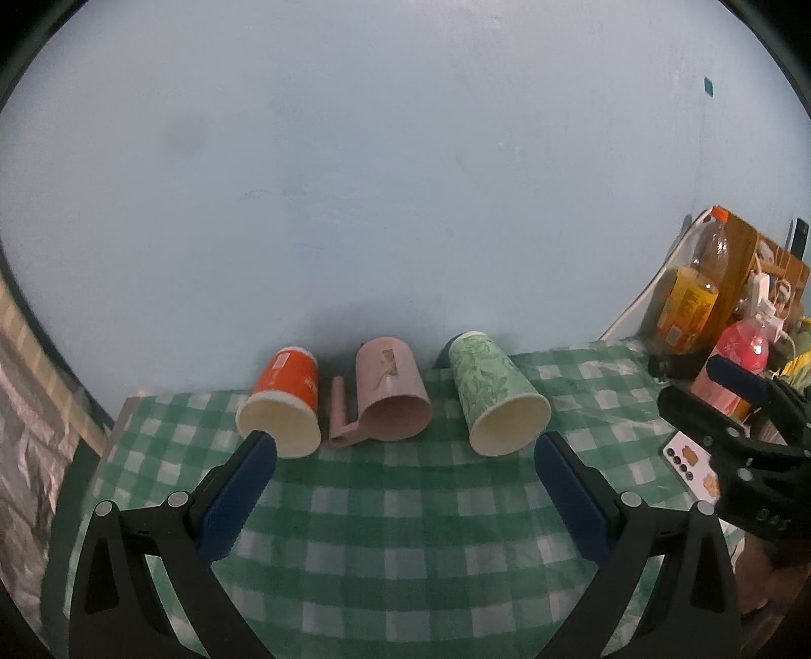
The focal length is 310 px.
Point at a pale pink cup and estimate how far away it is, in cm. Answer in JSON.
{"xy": [395, 410], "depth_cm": 32.3}
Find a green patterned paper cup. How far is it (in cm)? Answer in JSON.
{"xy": [480, 371], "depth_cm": 31.2}
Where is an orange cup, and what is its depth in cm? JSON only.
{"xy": [283, 403], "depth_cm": 27.1}
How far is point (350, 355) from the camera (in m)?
0.388
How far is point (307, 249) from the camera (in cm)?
29.5
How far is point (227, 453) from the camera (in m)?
0.307
